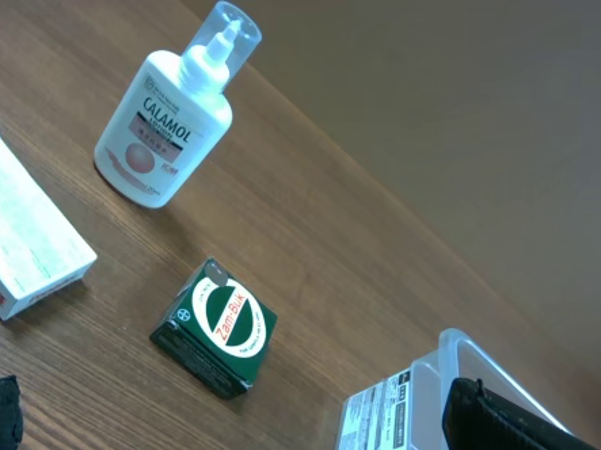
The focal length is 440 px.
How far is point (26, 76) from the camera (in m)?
0.316
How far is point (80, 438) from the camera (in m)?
0.203
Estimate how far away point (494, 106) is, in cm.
52.8
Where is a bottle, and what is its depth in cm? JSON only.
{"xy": [170, 122], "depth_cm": 26.0}
